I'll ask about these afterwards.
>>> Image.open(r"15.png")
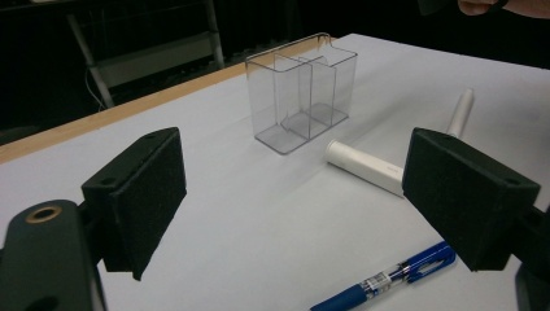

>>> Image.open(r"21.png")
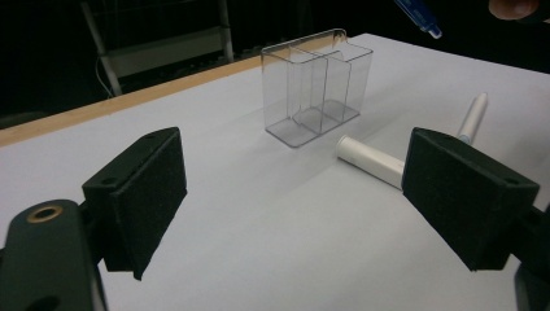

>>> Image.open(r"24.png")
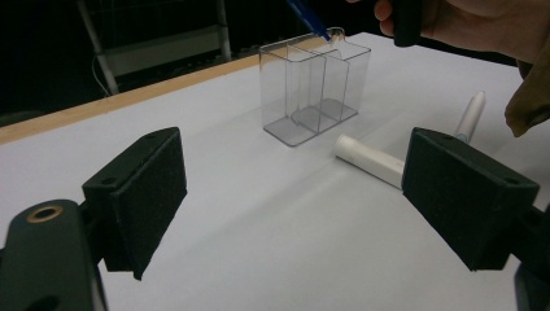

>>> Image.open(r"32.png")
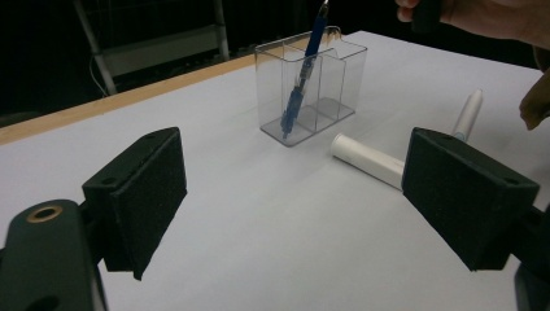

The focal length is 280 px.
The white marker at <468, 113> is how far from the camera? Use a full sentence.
The z-distance from the camera to the white marker at <468, 113> is 0.362 meters.
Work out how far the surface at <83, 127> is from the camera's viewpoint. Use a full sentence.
The surface at <83, 127> lies at roughly 0.374 meters from the camera.
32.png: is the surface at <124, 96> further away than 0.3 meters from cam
yep
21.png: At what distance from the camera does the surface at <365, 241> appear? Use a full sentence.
Relative to the camera, the surface at <365, 241> sits at a depth of 0.230 meters.
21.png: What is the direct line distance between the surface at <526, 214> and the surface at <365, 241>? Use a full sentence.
A string stretched from the surface at <526, 214> to the surface at <365, 241> would measure 0.170 meters.
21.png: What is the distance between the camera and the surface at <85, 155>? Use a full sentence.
As far as I can tell, the surface at <85, 155> is 0.333 meters from the camera.
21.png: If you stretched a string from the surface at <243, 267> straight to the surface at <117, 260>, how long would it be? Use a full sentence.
In the real scene, the surface at <243, 267> and the surface at <117, 260> are separated by 0.158 meters, point to point.
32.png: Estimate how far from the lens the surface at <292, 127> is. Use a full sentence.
The surface at <292, 127> lies at roughly 0.317 meters from the camera.
